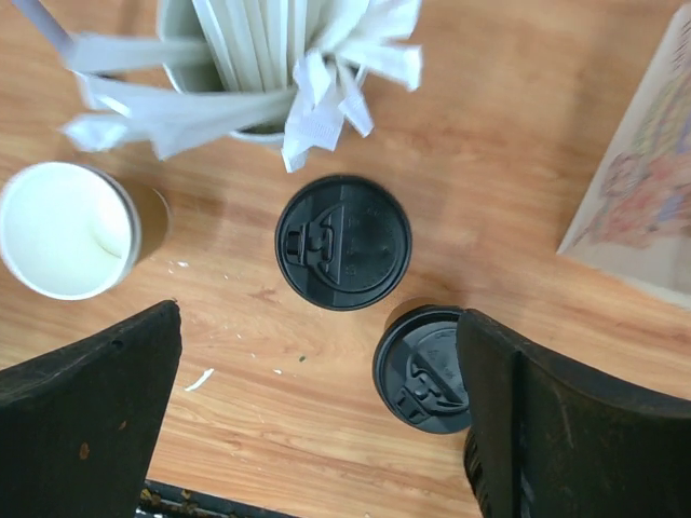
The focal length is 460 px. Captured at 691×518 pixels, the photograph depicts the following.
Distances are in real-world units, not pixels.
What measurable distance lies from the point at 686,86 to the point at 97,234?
40.1 cm

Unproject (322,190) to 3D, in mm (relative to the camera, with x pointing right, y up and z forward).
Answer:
(-15, 43, 290)

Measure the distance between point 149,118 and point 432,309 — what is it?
209 mm

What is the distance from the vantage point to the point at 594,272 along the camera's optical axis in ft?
1.304

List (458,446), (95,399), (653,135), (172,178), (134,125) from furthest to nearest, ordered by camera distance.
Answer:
1. (458,446)
2. (172,178)
3. (653,135)
4. (134,125)
5. (95,399)

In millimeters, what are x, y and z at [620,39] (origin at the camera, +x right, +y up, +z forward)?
(217, 174, 367)

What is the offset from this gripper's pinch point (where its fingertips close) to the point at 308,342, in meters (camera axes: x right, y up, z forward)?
(-0.024, -0.057, 0.260)

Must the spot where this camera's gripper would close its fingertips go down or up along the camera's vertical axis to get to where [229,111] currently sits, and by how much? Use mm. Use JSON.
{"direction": "up", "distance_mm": 81}

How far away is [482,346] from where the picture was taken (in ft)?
0.390

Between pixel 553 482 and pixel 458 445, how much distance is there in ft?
1.222

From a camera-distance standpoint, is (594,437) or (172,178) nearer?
(594,437)

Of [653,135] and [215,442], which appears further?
[215,442]

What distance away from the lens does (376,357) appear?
317mm

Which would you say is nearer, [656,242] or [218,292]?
[656,242]

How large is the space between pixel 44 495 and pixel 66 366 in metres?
0.023

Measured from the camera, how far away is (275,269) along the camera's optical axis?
15.70 inches

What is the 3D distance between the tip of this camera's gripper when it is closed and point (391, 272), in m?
0.153

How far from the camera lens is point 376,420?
0.421 metres

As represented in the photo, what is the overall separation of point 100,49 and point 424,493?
430 millimetres

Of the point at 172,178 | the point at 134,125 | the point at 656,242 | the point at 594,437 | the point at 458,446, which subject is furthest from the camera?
the point at 458,446

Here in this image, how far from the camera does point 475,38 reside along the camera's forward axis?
368mm

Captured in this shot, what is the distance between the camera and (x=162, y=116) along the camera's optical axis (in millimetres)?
176

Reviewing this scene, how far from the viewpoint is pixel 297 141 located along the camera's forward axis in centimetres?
17.0

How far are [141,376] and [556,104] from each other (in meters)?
0.374

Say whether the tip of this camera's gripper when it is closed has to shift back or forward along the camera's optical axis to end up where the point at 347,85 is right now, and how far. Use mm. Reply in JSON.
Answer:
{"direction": "forward", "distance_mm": 25}

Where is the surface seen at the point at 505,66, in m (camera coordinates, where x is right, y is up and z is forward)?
(0.128, 0.154, 0.371)

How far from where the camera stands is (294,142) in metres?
0.170
